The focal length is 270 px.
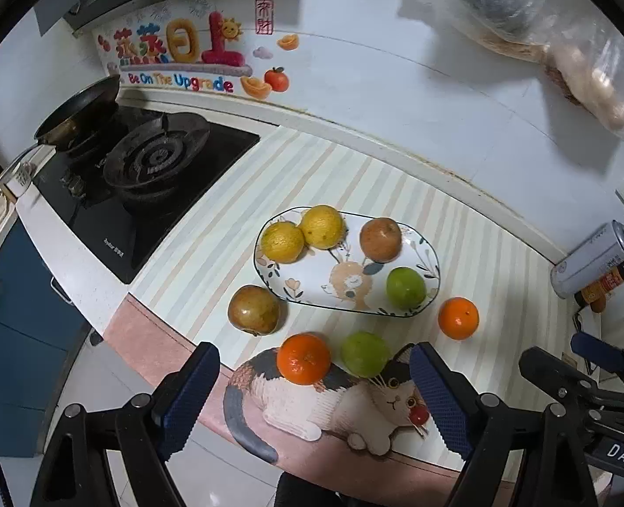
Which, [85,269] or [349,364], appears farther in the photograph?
[85,269]

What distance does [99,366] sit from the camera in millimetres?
939

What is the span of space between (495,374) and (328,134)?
1.849ft

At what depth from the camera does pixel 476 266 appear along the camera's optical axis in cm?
42.7

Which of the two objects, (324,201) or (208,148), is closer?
(324,201)

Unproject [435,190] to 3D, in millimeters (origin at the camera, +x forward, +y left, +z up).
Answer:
(508, -255, 133)

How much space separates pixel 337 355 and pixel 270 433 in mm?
138

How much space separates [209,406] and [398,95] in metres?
0.574

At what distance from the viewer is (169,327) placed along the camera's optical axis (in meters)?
0.342

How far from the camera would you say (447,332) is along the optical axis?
342mm

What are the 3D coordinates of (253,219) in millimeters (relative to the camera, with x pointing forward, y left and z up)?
(441, 98, 56)

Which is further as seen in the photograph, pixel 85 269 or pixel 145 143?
pixel 145 143

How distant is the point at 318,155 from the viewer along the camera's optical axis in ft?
1.740

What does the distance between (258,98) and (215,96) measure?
0.450ft

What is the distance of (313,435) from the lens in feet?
0.941

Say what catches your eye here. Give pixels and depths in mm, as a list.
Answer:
- oval patterned plate (430, 270): 391 mm
- striped mat (504, 287): 409 mm
- black gas stove (145, 182): 405 mm
- colourful sticker (180, 66): 532 mm

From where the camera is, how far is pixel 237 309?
12.04 inches

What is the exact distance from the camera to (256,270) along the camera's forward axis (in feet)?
1.194
